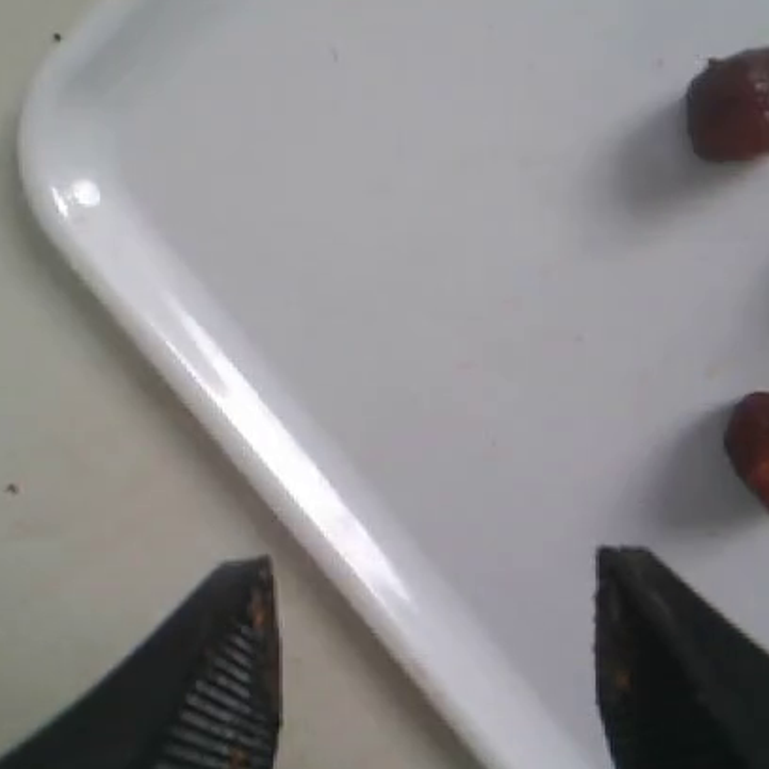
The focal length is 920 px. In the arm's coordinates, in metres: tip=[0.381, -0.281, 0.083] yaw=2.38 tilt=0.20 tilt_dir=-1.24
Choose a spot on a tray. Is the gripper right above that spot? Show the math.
Tray: at (394, 210)
Where the gripper would land: (501, 400)
Offset right in the image ≈ -0.026 m
Offset up in the image ≈ 0.043 m
Image right, in the arm's axes = (cos(yaw), sin(yaw)) = (cos(2.38), sin(2.38)) = (-0.724, 0.690)
Image up, in the arm's axes = (-sin(yaw), cos(yaw)) = (-0.690, -0.724)
Move = offset right × image right + offset up × image up = -0.026 × (-0.724, 0.690) + 0.043 × (-0.690, -0.724) = (-0.011, -0.049) m
New position = tip + move = (0.381, -0.281) + (-0.011, -0.049) = (0.370, -0.330) m
Distance to move = √((-0.011)² + (-0.049)²) = 0.050 m
Lined up (within 0.02 m)? 0.050 ≥ 0.02, so no
